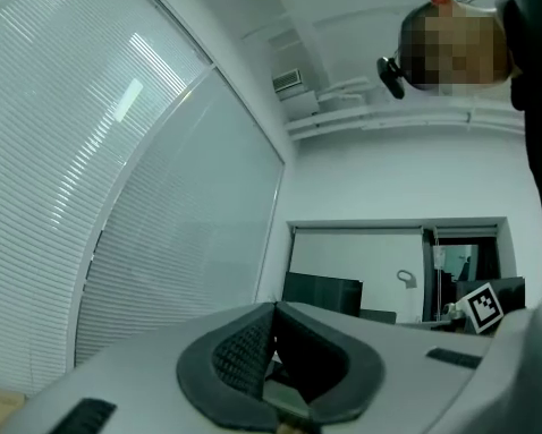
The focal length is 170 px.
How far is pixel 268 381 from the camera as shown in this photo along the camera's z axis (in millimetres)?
1255

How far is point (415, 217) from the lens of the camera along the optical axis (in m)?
1.178

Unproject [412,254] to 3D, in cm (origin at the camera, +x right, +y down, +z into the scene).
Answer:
(121.5, 31.3, 119.8)

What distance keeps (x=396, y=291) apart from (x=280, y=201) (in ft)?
4.341

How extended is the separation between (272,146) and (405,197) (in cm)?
130.9

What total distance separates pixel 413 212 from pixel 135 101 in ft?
6.490

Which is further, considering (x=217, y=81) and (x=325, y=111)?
(x=325, y=111)

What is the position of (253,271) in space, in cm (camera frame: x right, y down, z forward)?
(-14.1, 43.2, 130.9)

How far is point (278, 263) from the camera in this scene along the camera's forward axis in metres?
1.599

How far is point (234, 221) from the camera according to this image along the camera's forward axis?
1.140 meters

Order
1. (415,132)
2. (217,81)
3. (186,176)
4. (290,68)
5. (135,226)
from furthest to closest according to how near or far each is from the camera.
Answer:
(290,68) → (415,132) → (217,81) → (186,176) → (135,226)

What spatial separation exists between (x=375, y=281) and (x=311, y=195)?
1.037m

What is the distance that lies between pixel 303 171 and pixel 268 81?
3.477 ft

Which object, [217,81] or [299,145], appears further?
[299,145]

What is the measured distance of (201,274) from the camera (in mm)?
898

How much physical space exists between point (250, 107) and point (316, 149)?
1066 mm

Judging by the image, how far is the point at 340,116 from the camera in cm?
151.0

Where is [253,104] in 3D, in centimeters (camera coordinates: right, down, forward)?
(-14.9, -94.9, 130.0)

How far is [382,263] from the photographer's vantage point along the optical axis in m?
1.296

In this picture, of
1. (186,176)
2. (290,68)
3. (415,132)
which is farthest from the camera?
(290,68)

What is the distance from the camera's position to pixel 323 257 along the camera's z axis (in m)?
1.574

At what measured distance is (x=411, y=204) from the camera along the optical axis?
1.235 meters

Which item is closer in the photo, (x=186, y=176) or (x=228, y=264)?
(x=186, y=176)
